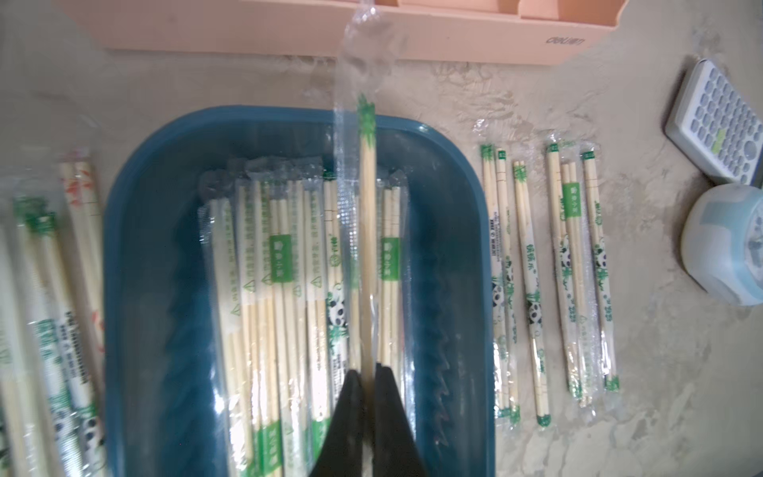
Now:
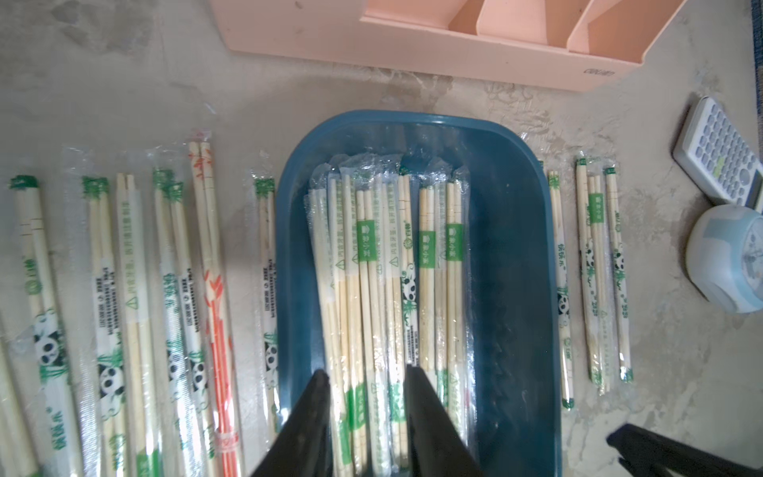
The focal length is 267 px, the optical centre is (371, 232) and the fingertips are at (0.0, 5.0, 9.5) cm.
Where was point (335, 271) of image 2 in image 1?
[243, 294]
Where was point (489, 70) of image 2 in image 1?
[427, 48]
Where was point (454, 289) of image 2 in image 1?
[389, 311]
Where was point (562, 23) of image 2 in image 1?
out of view
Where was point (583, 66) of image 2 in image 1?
[544, 34]
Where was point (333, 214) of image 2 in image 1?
[240, 227]
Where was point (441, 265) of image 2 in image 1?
[376, 284]
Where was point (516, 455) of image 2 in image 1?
out of view
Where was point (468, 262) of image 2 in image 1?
[407, 281]
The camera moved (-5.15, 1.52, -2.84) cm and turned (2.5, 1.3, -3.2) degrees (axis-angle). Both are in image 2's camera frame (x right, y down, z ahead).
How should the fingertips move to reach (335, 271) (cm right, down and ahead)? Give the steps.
Match in image 1: (243, 294)
Lens distortion: small
Without the rotation = (243, 294) rotated by (-2.5, -1.3, 3.2) degrees = (230, 300)
Parallax in x = 230 - 335 = -105 px
Pixels from centre = 230 - 371 = -141 px
Depth = (focal length * move right - pixels from centre * move ahead) / parallax = (267 * (-5.15) - (-141) * (-2.84)) / (-105) = (-1375.05 - 400.44) / (-105) = -1775.49 / (-105) = 16.9 cm
Right of the camera: about -2.3 cm
Down from the camera: about 2.3 cm
From the fingertips = (right, down, depth) - fingertips = (-2.3, 2.3, 16.9) - (0.0, 5.0, 9.5) = (-2.3, -2.7, 7.4) cm
Between the fingers? no
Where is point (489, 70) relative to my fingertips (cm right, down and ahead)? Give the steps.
Match in image 1: (427, 48)
Lens distortion: small
Without the rotation = (427, 48) rotated by (-2.5, -1.3, 3.2) degrees = (429, 69)
Parallax in x = 429 - 489 = -60 px
Pixels from centre = 429 - 371 = 58 px
Depth = (focal length * move right - pixels from centre * move ahead) / parallax = (267 * (-5.15) - 58 * (-2.84)) / (-60) = (-1375.05 - (-164.72)) / (-60) = -1210.33 / (-60) = 20.2 cm
Right of the camera: about 9.0 cm
Down from the camera: about -11.4 cm
From the fingertips = (right, down, depth) - fingertips = (9.0, -11.4, 20.2) - (0.0, 5.0, 9.5) = (9.0, -16.4, 10.7) cm
Between the fingers? no
